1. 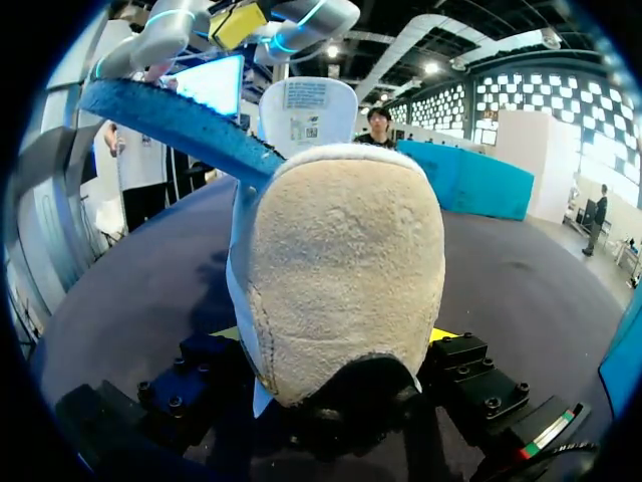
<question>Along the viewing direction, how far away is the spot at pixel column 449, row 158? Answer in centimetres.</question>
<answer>37.2</answer>
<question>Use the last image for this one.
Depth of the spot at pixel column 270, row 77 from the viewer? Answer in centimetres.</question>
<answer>430.5</answer>
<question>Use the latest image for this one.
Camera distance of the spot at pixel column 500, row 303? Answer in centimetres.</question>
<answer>15.9</answer>
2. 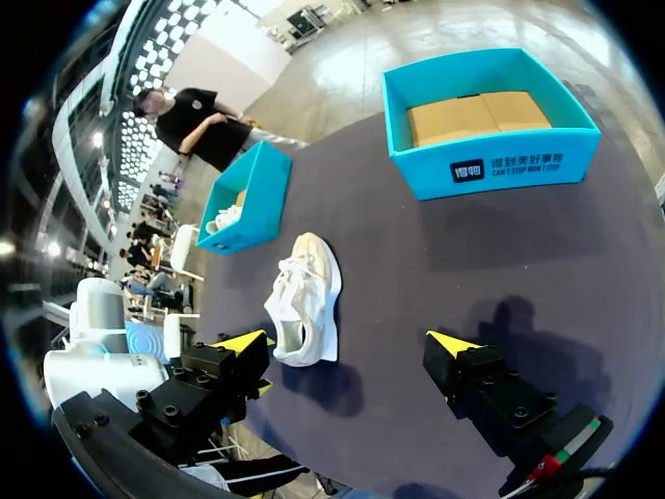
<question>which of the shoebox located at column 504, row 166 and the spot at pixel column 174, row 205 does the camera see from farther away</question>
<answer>spot at pixel column 174, row 205</answer>
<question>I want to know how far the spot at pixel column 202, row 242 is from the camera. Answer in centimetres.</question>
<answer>66.5</answer>
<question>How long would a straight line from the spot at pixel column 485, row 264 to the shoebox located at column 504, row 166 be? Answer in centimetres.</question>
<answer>16.4</answer>
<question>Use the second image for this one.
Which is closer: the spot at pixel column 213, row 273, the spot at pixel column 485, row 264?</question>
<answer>spot at pixel column 485, row 264</answer>
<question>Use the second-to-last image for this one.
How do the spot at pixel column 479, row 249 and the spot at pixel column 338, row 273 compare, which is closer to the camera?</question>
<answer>spot at pixel column 338, row 273</answer>
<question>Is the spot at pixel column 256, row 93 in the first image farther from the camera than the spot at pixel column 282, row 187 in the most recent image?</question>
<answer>Yes.</answer>
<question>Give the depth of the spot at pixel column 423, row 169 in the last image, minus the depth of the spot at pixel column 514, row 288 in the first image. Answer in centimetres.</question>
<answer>13.5</answer>
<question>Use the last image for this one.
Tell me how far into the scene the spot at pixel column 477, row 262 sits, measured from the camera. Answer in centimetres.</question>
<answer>31.7</answer>
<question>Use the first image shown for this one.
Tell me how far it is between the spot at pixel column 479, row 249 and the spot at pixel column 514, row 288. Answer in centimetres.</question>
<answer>9.2</answer>
